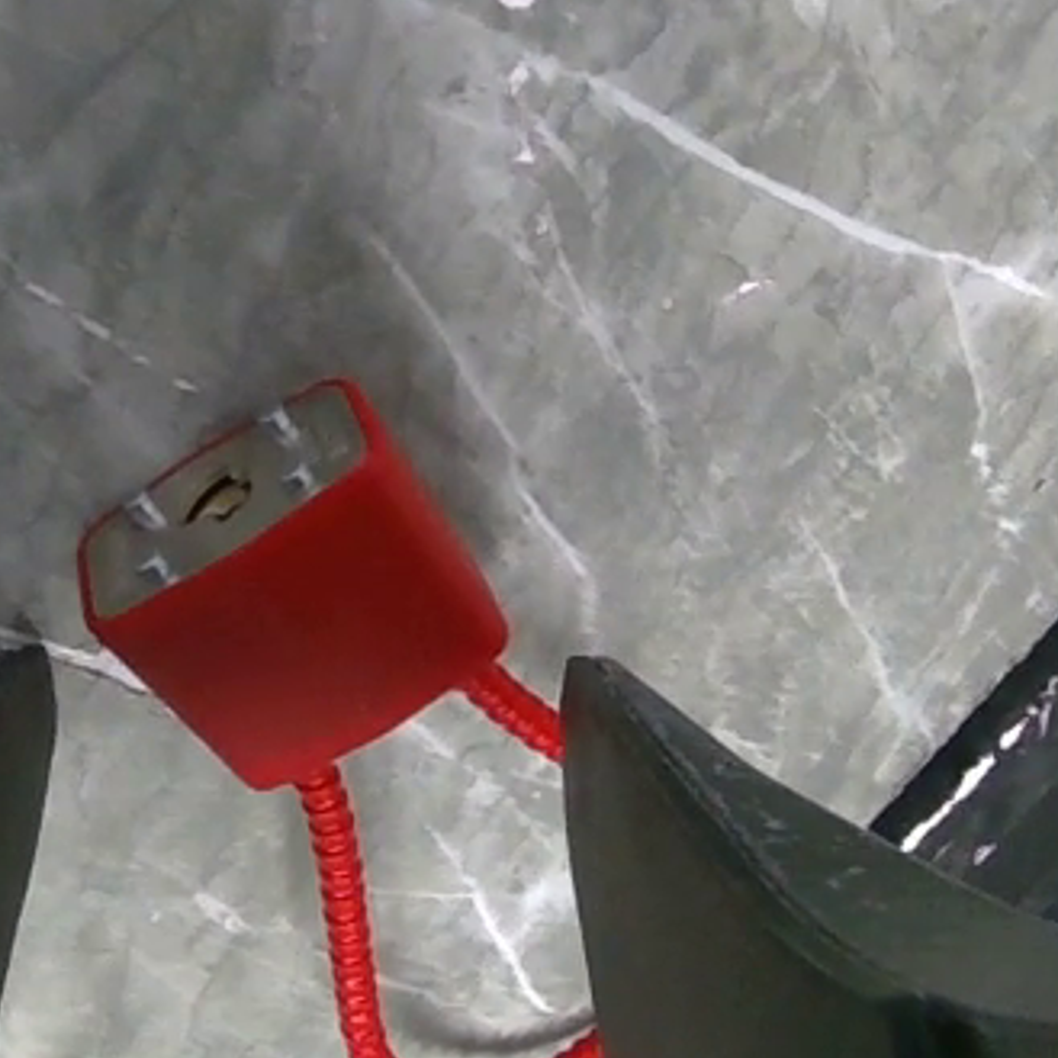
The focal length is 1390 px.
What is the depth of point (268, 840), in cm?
17.9
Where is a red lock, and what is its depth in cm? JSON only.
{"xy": [287, 599], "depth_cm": 13.3}
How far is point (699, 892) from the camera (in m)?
0.088
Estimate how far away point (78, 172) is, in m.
0.123
